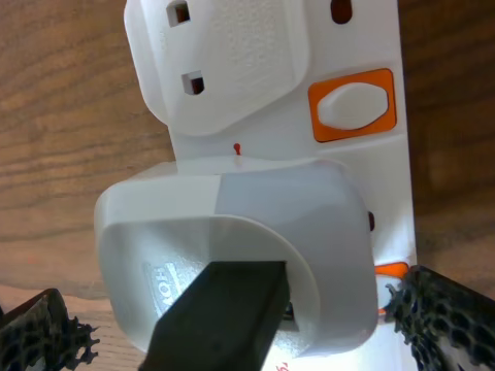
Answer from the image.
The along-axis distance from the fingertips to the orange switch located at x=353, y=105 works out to 15 millimetres.
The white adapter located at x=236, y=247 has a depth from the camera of 70 millimetres.
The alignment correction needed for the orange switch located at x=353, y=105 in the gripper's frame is 34 millimetres to the right and 54 millimetres up.
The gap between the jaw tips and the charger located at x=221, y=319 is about 45 millimetres.
